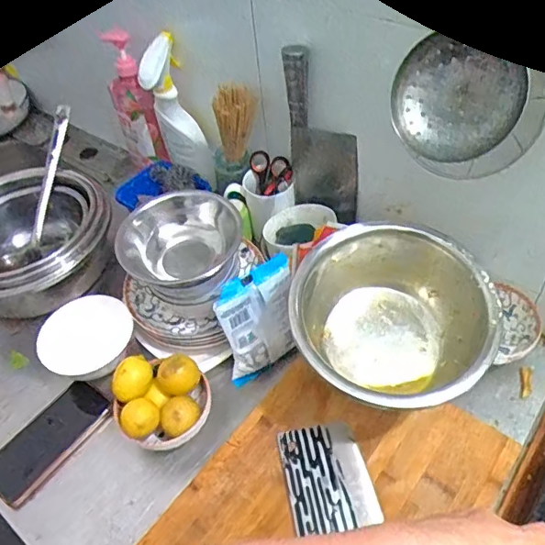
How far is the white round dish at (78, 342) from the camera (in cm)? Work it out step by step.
Opposite edges: (36, 337), (131, 337)
Real size ≈ 12.7 cm
Size in the image = 131 - 36 = 95 px
Focal length ≈ 520 px
Depth = focal length * real size / size in the image = 520 * 12.7 / 95 = 69.5 cm
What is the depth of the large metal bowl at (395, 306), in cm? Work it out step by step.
Opposite edges: (289, 319), (502, 319)
Real size ≈ 23.9 cm
Size in the image = 502 - 289 = 213 px
Depth = focal length * real size / size in the image = 520 * 23.9 / 213 = 58.3 cm
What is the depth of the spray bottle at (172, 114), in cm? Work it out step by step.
Opposite edges: (159, 34), (214, 190)
Real size ≈ 27.3 cm
Size in the image = sqrt((214 - 159)^2 + (190 - 34)^2) = 165 px
Depth = focal length * real size / size in the image = 520 * 27.3 / 165 = 86.0 cm
